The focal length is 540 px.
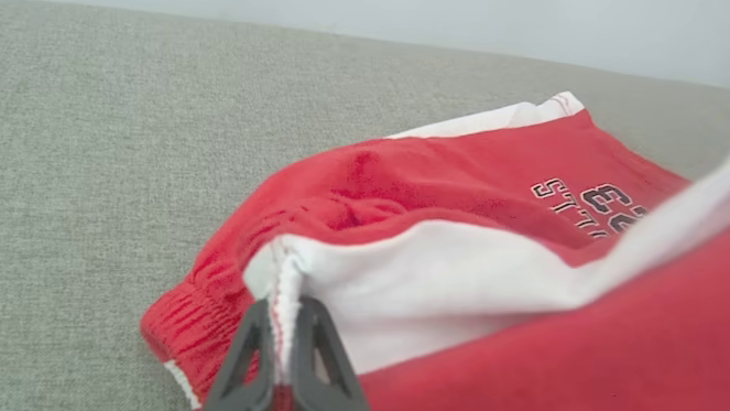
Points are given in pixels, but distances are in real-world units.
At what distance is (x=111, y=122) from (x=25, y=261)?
84 millimetres

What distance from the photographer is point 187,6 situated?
1.603 feet

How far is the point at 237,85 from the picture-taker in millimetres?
280

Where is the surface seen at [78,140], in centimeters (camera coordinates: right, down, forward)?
(-11.8, -2.8, 21.2)

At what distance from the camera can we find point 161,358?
0.499ft

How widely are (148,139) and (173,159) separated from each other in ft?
0.054

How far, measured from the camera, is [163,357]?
0.151 metres

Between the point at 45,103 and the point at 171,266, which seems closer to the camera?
the point at 171,266

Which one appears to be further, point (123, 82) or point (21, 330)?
point (123, 82)

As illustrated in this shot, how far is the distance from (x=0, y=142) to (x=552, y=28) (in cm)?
55.0

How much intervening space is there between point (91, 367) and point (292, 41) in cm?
25.1

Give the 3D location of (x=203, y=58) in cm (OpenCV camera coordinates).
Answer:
(-8.7, -7.9, 29.3)

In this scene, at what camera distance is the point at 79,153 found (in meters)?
0.207

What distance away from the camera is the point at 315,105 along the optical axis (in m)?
0.284

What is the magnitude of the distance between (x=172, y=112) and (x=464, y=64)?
8.35 inches

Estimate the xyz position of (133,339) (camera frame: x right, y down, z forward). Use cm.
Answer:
(-7.3, 4.2, 15.6)

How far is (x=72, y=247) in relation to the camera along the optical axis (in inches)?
6.79

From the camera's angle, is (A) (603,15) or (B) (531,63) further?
(A) (603,15)

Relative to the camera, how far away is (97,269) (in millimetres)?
169

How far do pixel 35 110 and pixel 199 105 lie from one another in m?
0.073

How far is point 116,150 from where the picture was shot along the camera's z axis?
21.4cm

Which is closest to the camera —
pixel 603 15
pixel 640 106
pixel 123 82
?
pixel 123 82

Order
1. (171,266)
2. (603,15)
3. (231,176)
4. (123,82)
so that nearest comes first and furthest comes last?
(171,266), (231,176), (123,82), (603,15)
